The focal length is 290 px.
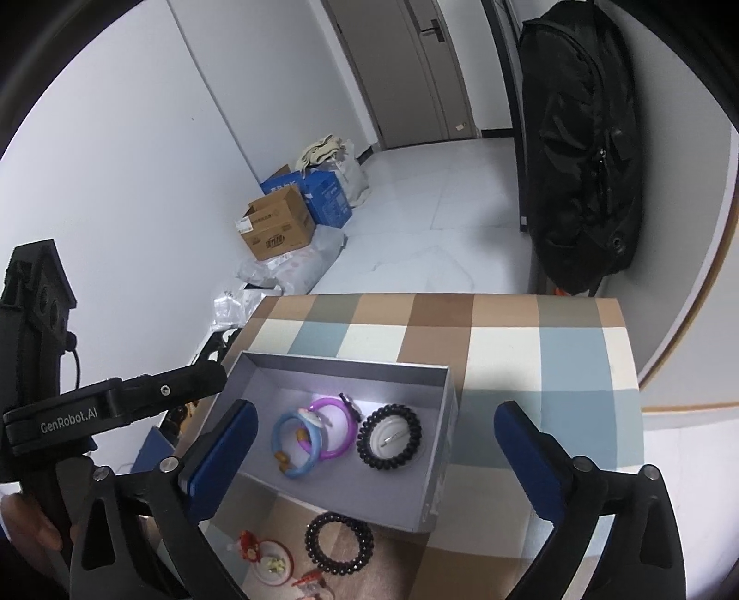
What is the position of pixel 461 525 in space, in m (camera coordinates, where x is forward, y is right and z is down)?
(0.144, 0.055, 0.134)

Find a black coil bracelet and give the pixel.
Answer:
(390, 436)

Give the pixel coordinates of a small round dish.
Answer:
(273, 563)

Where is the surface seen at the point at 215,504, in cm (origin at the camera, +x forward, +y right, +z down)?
(6.3, -4.9, 5.6)

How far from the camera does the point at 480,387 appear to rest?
0.210 m

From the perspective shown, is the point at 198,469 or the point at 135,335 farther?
the point at 135,335

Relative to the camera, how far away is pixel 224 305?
996 millimetres

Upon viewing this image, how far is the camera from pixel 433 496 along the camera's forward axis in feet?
0.443

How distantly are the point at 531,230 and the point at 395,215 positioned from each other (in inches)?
37.64

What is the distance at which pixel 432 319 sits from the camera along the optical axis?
0.895 ft

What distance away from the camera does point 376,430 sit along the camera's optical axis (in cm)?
21.1

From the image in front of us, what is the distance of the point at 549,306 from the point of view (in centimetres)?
23.3

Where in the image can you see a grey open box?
(440, 465)

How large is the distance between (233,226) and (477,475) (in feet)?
4.104

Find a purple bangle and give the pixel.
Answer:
[342,448]

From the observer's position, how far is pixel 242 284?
114.9 cm

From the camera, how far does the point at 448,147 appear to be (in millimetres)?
1861

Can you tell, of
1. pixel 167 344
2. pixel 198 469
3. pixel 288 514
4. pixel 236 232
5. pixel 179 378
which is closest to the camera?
pixel 198 469

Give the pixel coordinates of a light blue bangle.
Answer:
(283,429)

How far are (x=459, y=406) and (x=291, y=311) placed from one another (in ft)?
0.780

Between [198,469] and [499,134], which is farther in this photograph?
[499,134]

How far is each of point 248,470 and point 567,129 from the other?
19.21 inches
